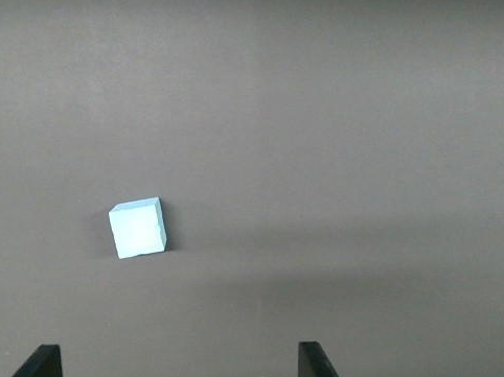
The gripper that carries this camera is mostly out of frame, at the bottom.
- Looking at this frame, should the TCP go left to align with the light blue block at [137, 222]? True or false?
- True
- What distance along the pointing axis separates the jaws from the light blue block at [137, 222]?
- 345 millimeters
